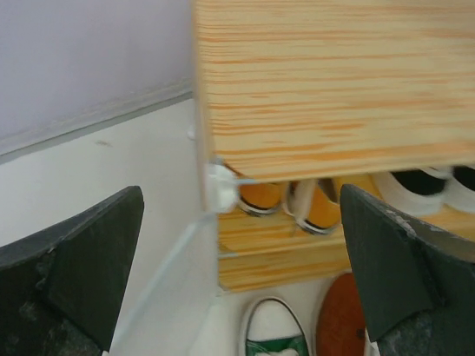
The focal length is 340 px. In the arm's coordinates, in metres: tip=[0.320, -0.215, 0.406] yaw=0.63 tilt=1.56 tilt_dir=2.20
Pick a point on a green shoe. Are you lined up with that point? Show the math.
Green shoe: pixel (271, 332)
Spot straight below the gripper: (219, 344)
Error right in the picture: about 0.064 m
Error up in the picture: about 0.009 m
Picture right, in the arm's axes = (cos(yaw), sin(yaw)) = (cos(0.63), sin(0.63)) = (0.808, 0.589)
Picture up, in the arm's axes = (-sin(yaw), cos(yaw)) = (-0.589, 0.808)
Move = error right * picture right + error up * picture up = 0.064 * (0.808, 0.589) + 0.009 * (-0.589, 0.808) = (0.046, 0.045) m
Goal = tip + move = (0.320, -0.215) + (0.046, 0.045) = (0.366, -0.170) m
Length of the move = sqrt(0.046^2 + 0.045^2) = 0.064 m
Lined up (within 0.02 m)? 0.064 >= 0.02, so no
